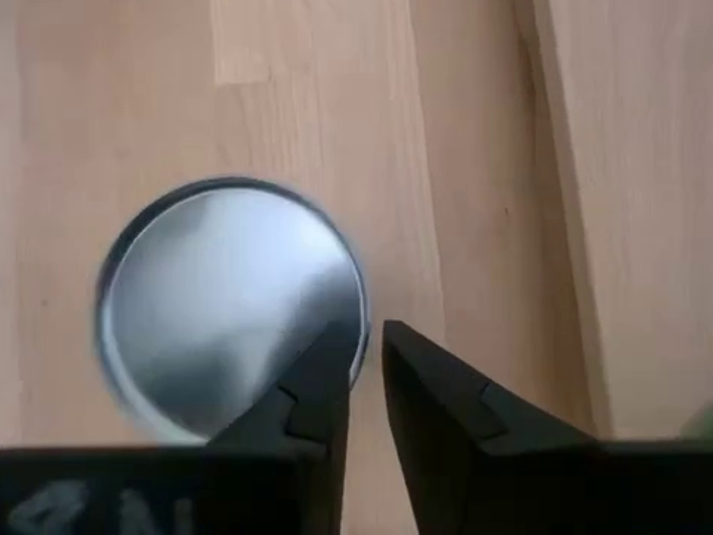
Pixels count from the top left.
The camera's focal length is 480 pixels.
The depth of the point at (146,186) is 21.4 cm.
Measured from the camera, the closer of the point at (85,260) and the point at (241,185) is the point at (241,185).
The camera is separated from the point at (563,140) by 17.9 cm.
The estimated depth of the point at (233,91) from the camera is 22.0 cm.
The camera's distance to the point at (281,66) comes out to 22.2 cm.
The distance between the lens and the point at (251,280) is 11.5 cm.
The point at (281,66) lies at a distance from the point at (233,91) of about 2.5 cm.
